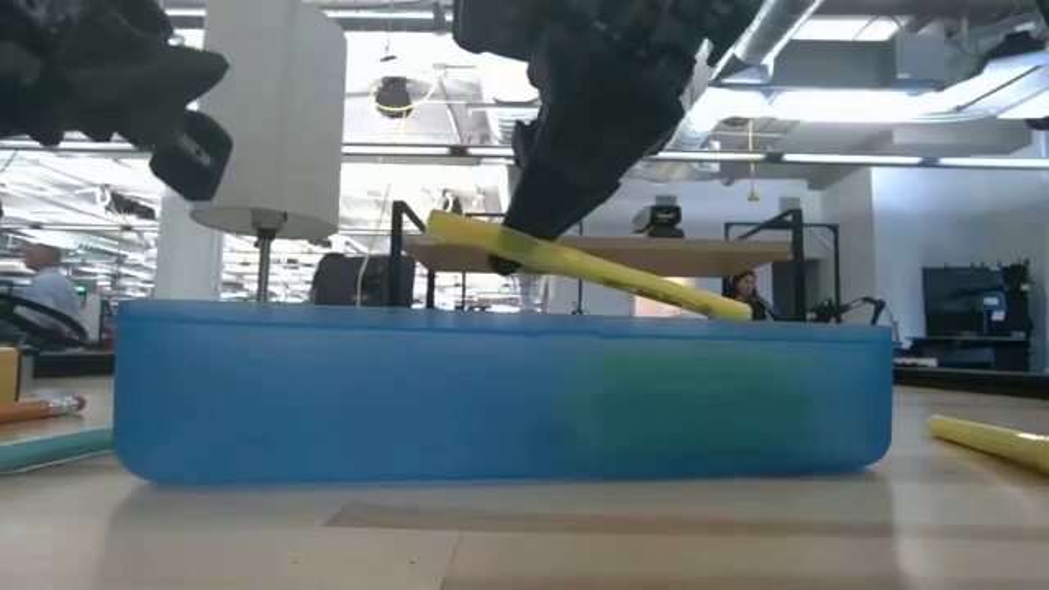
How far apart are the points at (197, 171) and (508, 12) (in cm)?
30.2
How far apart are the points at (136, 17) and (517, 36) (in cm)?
29.4
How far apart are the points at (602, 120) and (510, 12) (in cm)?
7.5
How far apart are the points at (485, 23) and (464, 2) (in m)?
0.014
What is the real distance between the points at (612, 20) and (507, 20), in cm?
7.4
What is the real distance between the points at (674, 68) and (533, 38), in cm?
8.8
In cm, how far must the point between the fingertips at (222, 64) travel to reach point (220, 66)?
0.4
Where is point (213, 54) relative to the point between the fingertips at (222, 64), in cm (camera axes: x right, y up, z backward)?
-0.4, 0.5, 0.2
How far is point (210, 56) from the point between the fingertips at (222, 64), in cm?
0.7
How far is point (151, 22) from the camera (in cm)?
37.3
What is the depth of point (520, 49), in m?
0.258
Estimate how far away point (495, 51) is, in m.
0.261
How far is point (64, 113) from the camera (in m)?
0.326
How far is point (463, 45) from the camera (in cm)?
25.7
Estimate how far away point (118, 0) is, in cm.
35.2
